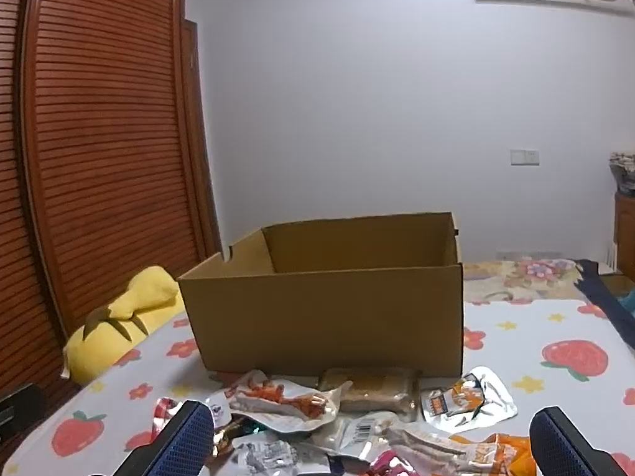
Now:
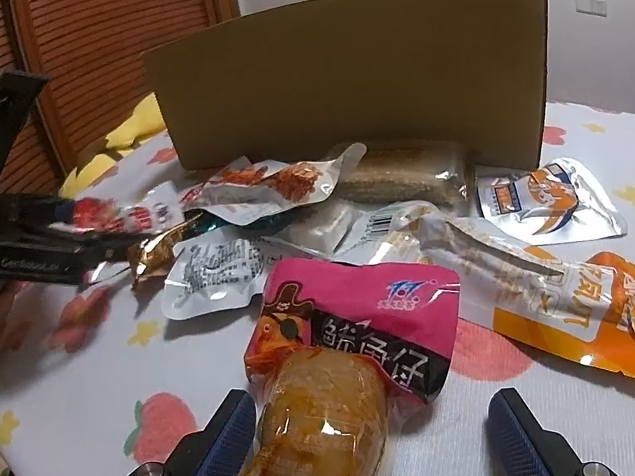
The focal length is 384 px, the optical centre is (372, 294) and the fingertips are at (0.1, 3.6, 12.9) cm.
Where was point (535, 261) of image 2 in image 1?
[452, 447]
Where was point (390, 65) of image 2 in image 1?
[362, 320]
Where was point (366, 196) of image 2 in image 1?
[351, 408]
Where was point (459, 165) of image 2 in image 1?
[409, 387]
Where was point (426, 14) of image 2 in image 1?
[384, 288]
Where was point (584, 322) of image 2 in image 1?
[479, 475]
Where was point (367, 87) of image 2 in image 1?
[347, 332]
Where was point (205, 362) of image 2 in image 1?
out of view
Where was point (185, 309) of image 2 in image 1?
out of view
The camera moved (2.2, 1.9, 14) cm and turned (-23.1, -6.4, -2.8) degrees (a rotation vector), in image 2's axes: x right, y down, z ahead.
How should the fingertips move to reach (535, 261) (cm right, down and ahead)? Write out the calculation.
Same point in image 1: (452, 447)
Lens distortion: too large to triangulate
Estimated depth: about 14.0 cm
Right of the camera: about 6.4 cm
Down from the camera: about -1.3 cm
Offset = (right, down, depth) - fingertips = (6.4, -1.3, 14.0) - (0.1, 3.6, 12.9) = (6.3, -4.9, 1.1) cm
Would closing now pinch that exact spot? no
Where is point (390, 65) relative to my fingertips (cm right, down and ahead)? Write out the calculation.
Same point in image 1: (362, 320)
Lens distortion: too large to triangulate
Estimated depth: about 20.3 cm
Right of the camera: about 1.1 cm
Down from the camera: about -13.9 cm
Offset = (right, down, depth) - fingertips = (1.1, -13.9, 20.3) - (0.1, 3.6, 12.9) = (1.0, -17.5, 7.4) cm
Would closing now pinch that exact spot? no
